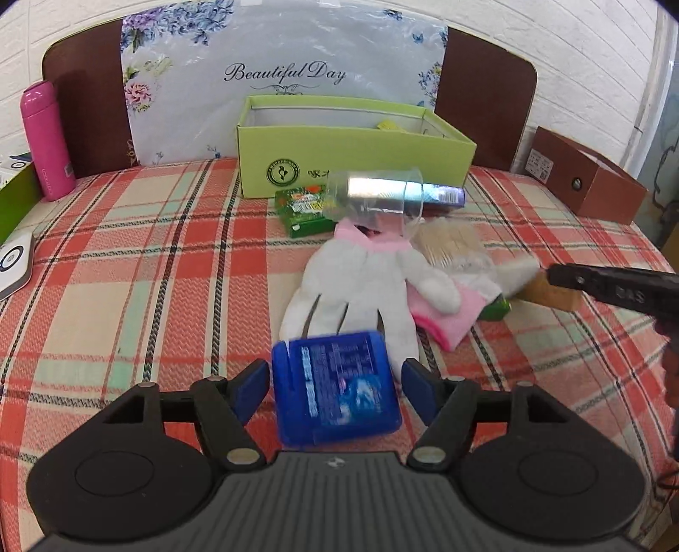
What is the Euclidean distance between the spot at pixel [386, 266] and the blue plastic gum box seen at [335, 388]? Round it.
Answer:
14 cm.
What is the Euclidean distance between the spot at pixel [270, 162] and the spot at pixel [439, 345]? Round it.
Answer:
24 cm.
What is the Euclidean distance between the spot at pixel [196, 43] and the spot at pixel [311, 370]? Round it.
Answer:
44 cm.
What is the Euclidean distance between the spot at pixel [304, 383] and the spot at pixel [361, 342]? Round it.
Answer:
3 cm.
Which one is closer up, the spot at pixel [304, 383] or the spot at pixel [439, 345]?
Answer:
The spot at pixel [304, 383].
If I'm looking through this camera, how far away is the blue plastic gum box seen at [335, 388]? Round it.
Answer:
13 cm.
